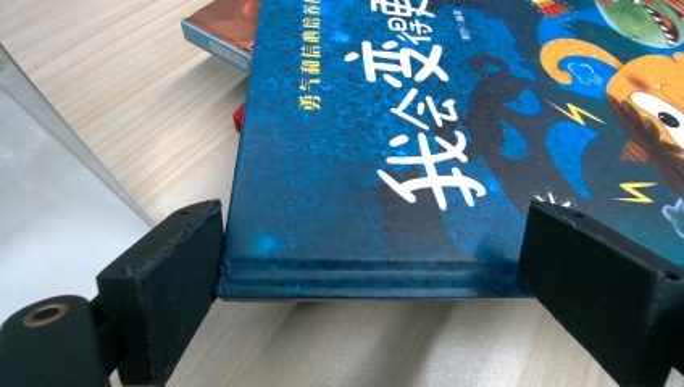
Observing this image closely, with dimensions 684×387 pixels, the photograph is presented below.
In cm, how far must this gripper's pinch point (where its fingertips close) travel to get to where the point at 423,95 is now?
4.9

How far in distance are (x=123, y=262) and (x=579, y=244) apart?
0.294 feet

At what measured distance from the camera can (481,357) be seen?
12.9 cm

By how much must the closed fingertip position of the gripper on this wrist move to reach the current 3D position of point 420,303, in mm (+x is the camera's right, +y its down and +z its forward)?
(21, 36, 24)

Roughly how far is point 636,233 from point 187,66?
0.21 meters

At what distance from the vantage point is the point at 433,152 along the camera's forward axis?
0.358 ft

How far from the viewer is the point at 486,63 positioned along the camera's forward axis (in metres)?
0.15

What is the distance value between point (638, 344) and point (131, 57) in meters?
0.23

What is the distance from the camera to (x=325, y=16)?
15.4 centimetres

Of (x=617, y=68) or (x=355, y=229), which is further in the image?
(x=617, y=68)

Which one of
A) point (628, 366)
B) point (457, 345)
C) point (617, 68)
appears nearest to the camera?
point (628, 366)

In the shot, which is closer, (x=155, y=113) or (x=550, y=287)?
(x=550, y=287)

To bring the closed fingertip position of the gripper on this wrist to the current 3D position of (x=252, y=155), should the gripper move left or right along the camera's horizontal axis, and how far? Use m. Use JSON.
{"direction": "left", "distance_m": 0.036}

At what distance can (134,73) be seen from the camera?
18.1 centimetres

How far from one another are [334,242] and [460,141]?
0.06 m

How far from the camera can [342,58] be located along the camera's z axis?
136mm

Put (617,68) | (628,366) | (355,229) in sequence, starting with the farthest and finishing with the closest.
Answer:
1. (617,68)
2. (355,229)
3. (628,366)

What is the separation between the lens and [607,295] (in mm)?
68

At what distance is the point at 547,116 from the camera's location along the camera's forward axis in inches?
5.08

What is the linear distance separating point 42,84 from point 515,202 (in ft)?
0.71

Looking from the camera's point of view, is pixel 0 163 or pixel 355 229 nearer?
pixel 355 229

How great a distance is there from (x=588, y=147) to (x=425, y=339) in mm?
90

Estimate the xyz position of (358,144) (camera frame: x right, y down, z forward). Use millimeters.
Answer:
(5, -15, 108)

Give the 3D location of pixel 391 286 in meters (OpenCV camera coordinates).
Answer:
(0.012, 0.024, 0.089)

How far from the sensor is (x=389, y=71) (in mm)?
134

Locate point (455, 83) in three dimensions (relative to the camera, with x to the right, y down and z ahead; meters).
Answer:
(0.044, -0.043, 0.135)

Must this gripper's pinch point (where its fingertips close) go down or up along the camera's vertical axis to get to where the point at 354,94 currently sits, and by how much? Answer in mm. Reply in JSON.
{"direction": "up", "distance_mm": 42}
